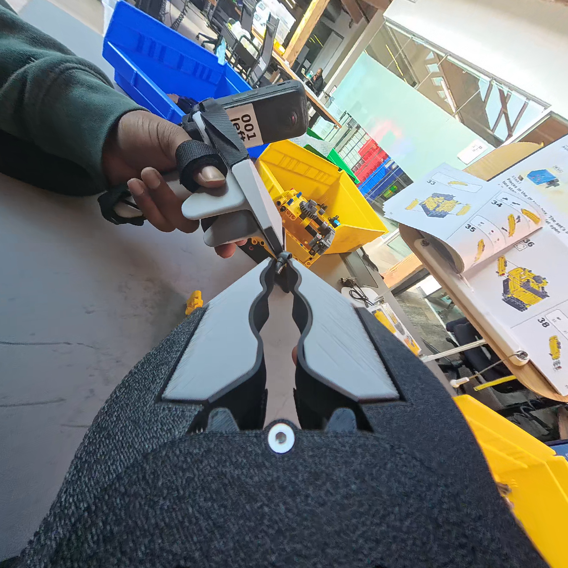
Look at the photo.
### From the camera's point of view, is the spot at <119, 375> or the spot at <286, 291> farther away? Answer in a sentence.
Comparing the spot at <286, 291> with the spot at <119, 375>, the object at greater depth is the spot at <286, 291>.

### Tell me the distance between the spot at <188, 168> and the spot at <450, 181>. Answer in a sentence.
distance from the spot at <188, 168> to the spot at <450, 181> is roughly 40.0 cm

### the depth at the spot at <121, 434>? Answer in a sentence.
The distance from the camera to the spot at <121, 434> is 5.6 cm.

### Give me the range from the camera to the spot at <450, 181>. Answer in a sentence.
From the viewpoint of this photo, the spot at <450, 181> is 37.5 cm away.

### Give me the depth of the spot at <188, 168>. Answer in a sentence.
The camera sees the spot at <188, 168> at a depth of 16.2 cm.

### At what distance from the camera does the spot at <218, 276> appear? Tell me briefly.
The spot at <218, 276> is at a depth of 29.0 cm.

